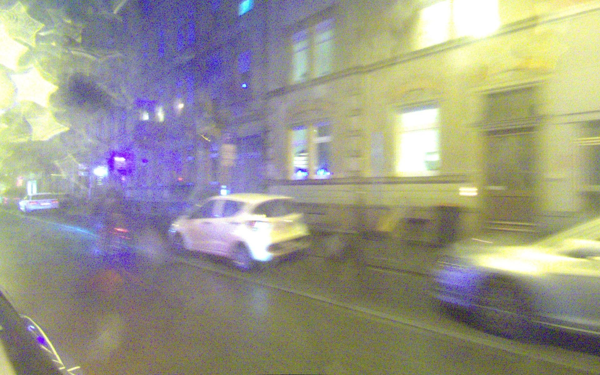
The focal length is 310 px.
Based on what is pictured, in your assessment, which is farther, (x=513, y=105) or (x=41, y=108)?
(x=41, y=108)

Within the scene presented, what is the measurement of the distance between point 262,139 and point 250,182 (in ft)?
6.56

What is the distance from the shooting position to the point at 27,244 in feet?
30.2

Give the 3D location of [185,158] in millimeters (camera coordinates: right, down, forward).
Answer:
(-5988, -1494, 16984)

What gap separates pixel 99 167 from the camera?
2628 centimetres

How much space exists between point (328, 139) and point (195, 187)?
8222mm

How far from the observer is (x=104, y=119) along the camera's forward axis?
2506cm

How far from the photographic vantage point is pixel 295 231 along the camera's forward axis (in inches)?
265

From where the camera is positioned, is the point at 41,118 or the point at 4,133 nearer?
the point at 41,118

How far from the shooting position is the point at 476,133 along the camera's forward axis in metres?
7.60

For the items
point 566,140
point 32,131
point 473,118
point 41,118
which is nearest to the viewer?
point 566,140

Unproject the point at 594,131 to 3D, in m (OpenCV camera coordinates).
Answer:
(6.10, -1.10, 6.37)

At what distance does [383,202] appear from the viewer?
9124 millimetres

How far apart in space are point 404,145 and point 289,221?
188 inches

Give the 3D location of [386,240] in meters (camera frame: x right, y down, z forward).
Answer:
(2.53, 1.46, 8.67)

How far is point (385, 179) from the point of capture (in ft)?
29.6

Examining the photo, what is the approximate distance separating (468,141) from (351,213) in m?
3.69

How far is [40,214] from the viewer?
20.9 metres

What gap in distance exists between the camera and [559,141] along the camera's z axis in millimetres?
6608

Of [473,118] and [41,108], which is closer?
[473,118]

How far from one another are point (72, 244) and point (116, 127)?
54.2ft

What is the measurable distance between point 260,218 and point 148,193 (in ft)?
52.3

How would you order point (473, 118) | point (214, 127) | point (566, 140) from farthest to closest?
point (214, 127), point (473, 118), point (566, 140)
